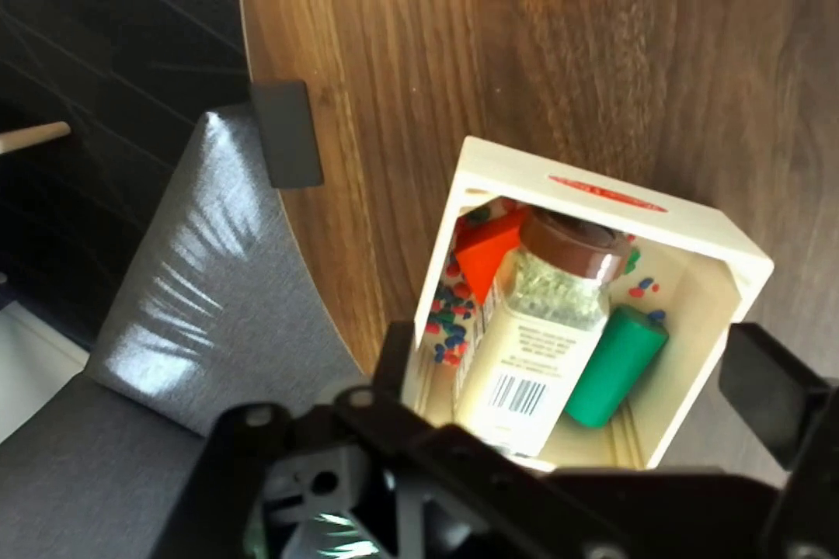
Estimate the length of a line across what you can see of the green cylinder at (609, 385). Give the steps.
Real size ≈ 6.5 cm
Endpoints: (589, 427), (645, 314)
Size in pixels = √((645 − 589)² + (427 − 314)²) = 126 px
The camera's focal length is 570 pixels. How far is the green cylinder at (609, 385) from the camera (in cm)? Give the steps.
Distance from the camera = focal length × real size ÷ size in pixels = 570 × 6.5 ÷ 126 = 29.4 cm
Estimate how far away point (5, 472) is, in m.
1.049
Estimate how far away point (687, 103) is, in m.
0.261
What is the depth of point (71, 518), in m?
1.048
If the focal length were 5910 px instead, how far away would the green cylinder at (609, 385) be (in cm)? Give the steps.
Distance from the camera = focal length × real size ÷ size in pixels = 5910 × 6.5 ÷ 126 = 304.9 cm
